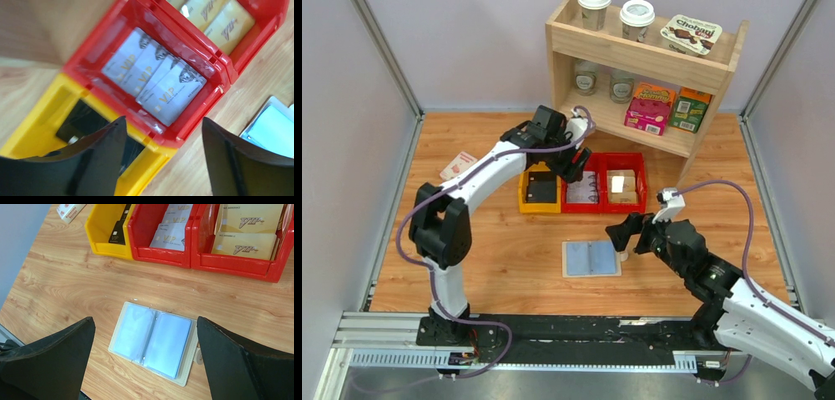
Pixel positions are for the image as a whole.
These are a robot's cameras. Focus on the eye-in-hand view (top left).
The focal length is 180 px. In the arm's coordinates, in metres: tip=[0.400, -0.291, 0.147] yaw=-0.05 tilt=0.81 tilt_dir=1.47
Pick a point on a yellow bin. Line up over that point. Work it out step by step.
Yellow bin: pixel (38, 122)
Spot straight below the gripper: (160, 104)
Gap right in the image ≈ -0.144 m
Gap up in the image ≈ -0.016 m
Image right, in the arm's axes = (cos(yaw), sin(yaw)) = (cos(-0.05), sin(-0.05)) = (0.999, -0.050)
Image up, in the arm's axes = (-sin(yaw), cos(yaw)) = (0.050, 0.999)
Move = gap right × image right + gap up × image up = -0.144 × (0.999, -0.050) + (-0.016) × (0.050, 0.999) = (-0.145, -0.009) m
New position = tip + move = (0.400, -0.291) + (-0.145, -0.009) = (0.255, -0.300) m
Distance to move = √((-0.145)² + (-0.009)²) = 0.145 m
Already lined up (within 0.02 m)? 0.145 ≥ 0.02, so no
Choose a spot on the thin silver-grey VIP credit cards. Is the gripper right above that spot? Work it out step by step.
Thin silver-grey VIP credit cards: pixel (157, 80)
Spot straight below the gripper: (160, 104)
Gap right in the image ≈ -0.005 m
Gap up in the image ≈ 0.038 m
Image right, in the arm's axes = (cos(yaw), sin(yaw)) = (cos(-0.05), sin(-0.05)) = (0.999, -0.050)
Image up, in the arm's axes = (-sin(yaw), cos(yaw)) = (0.050, 0.999)
Move = gap right × image right + gap up × image up = -0.005 × (0.999, -0.050) + 0.038 × (0.050, 0.999) = (-0.003, 0.038) m
New position = tip + move = (0.400, -0.291) + (-0.003, 0.038) = (0.397, -0.253) m
Distance to move = √((-0.003)² + 0.038²) = 0.038 m
Lined up (within 0.02 m)? 0.038 ≥ 0.02, so no
